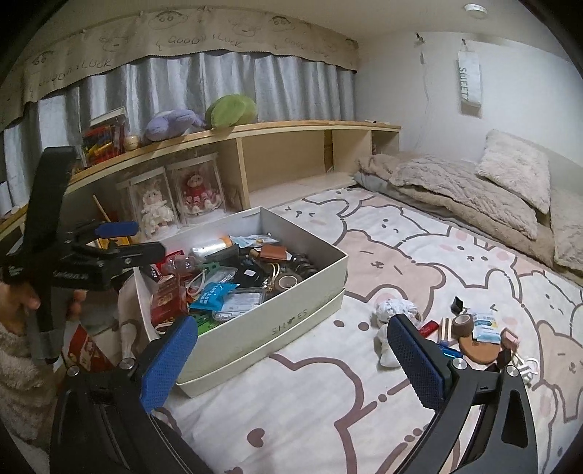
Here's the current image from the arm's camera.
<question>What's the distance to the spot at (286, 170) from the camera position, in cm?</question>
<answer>Maybe 103.6 centimetres.</answer>
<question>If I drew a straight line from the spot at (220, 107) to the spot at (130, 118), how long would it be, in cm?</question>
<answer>Straight line: 40.1 centimetres.</answer>
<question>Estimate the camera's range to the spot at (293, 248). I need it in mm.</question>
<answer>Roughly 461 millimetres.</answer>
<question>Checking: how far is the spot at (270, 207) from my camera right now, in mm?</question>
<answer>Its depth is about 748 millimetres.</answer>
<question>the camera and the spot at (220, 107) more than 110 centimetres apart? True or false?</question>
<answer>false</answer>
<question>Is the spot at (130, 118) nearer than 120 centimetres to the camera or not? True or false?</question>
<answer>true</answer>
